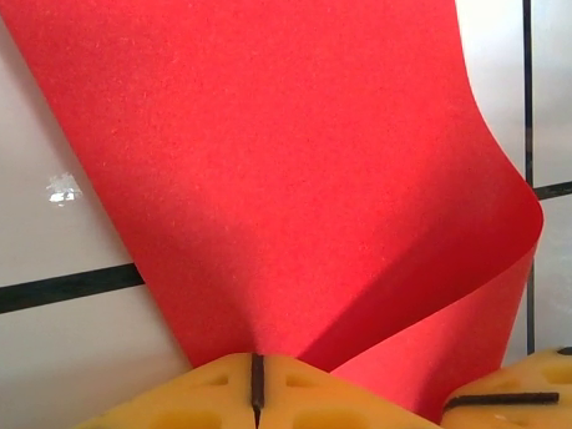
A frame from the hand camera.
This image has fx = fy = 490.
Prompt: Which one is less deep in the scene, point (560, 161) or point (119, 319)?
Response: point (119, 319)

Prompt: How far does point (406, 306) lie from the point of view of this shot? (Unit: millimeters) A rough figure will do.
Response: 119

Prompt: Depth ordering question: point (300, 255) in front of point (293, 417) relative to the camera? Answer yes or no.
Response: No

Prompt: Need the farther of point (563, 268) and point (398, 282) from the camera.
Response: point (563, 268)

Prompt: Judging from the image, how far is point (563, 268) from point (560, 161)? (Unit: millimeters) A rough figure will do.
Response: 34

